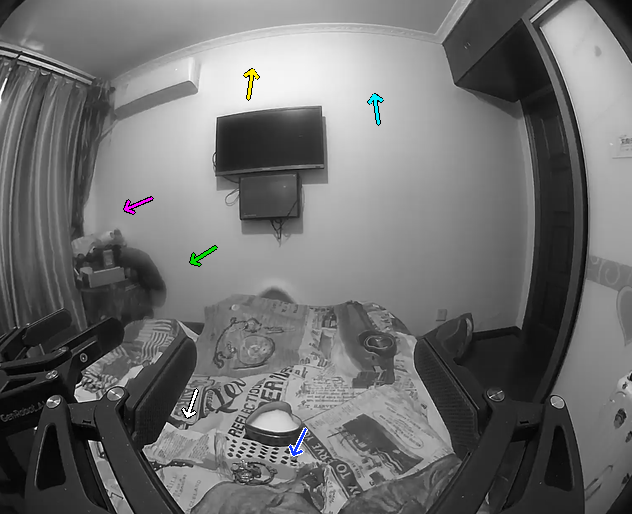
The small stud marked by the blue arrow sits 0.3 m from the camera.
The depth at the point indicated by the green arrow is 1.7 m.
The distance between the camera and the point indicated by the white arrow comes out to 0.4 m.
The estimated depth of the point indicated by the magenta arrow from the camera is 1.7 m.
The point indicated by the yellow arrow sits 1.5 m from the camera.
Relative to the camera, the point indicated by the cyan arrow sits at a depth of 1.5 m.
